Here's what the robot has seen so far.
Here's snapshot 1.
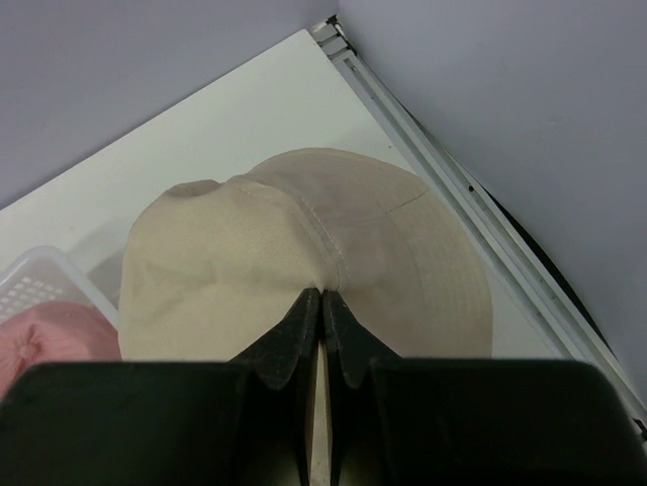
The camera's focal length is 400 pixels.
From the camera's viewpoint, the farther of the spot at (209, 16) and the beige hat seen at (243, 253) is the spot at (209, 16).
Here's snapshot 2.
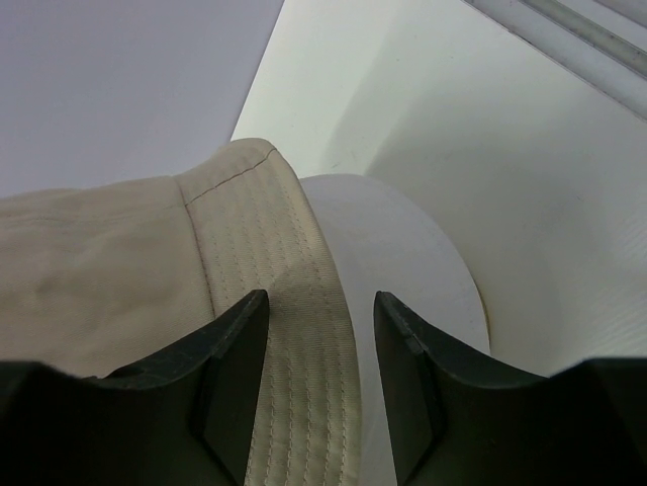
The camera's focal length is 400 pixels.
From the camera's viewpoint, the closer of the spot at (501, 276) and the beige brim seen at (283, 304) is the beige brim seen at (283, 304).
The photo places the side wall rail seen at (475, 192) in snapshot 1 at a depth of 0.52 m.
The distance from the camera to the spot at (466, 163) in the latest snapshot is 0.29 m.
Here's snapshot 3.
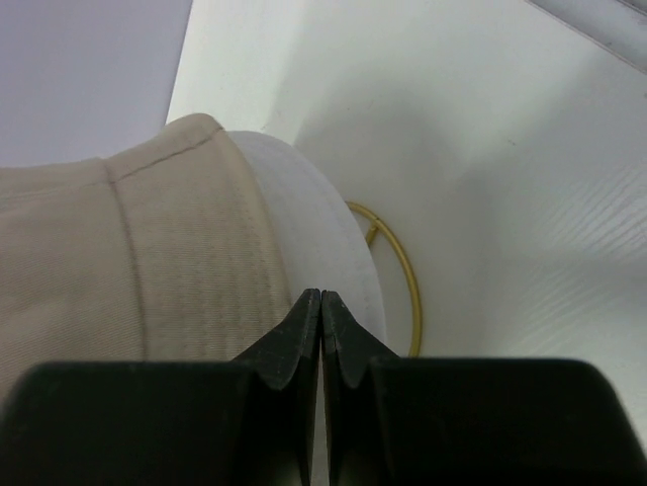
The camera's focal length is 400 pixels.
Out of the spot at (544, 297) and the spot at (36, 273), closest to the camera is the spot at (36, 273).
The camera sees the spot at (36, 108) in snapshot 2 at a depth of 0.49 m.
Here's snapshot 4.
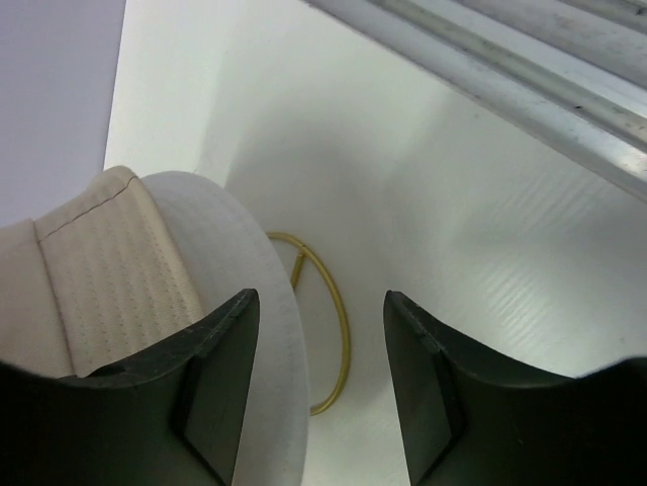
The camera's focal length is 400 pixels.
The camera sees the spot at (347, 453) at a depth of 0.28 m.
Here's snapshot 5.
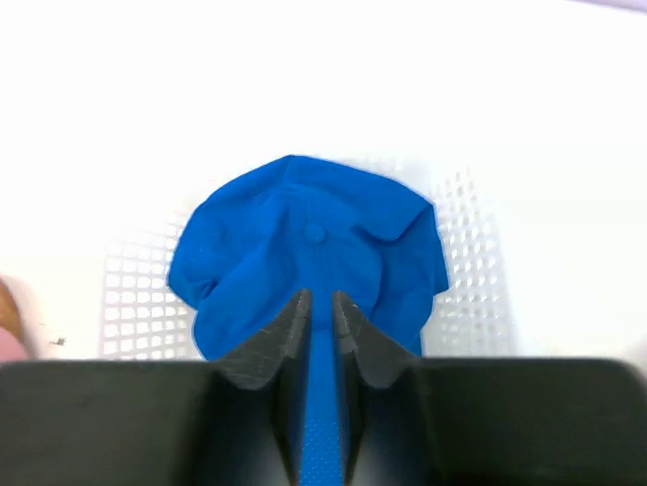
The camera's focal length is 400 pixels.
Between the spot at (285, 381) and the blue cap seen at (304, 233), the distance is 0.19 m.
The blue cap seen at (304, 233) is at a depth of 0.27 m.
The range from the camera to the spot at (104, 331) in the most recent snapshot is 0.34 m.
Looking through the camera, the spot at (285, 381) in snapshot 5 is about 0.08 m away.
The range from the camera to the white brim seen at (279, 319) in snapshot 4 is 0.18 m.
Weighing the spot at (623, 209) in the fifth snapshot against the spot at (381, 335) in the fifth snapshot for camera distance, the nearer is the spot at (381, 335) in the fifth snapshot.
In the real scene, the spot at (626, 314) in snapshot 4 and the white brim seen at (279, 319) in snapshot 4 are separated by 0.14 m, point to point.
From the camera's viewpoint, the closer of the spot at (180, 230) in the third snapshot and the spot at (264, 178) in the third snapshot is the spot at (180, 230) in the third snapshot.
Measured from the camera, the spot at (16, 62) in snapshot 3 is 0.45 m away.
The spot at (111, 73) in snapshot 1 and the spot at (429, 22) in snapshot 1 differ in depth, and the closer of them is the spot at (429, 22) in snapshot 1.
